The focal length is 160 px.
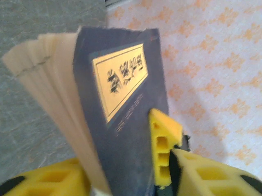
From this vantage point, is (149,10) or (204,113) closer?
(204,113)

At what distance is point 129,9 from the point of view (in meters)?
0.638

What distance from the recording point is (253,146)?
47.2 centimetres

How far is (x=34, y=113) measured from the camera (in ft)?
1.083

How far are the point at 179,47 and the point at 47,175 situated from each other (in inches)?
22.37

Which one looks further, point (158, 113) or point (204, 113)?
point (204, 113)

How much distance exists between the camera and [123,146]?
0.308 ft

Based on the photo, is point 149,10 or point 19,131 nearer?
point 19,131

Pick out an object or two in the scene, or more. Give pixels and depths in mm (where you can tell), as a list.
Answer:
- yellow label [119,82]: 99 mm
- cream pages [53,82]

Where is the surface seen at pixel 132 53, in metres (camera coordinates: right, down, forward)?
(0.003, -0.034, 0.122)

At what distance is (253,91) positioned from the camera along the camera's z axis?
466 mm

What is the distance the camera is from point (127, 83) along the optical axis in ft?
0.361

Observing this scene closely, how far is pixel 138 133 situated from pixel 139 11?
620mm

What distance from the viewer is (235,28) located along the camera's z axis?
47.8cm

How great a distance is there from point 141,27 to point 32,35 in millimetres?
398

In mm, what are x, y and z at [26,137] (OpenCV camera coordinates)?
(-200, 77, 312)

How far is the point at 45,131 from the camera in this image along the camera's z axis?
349 mm
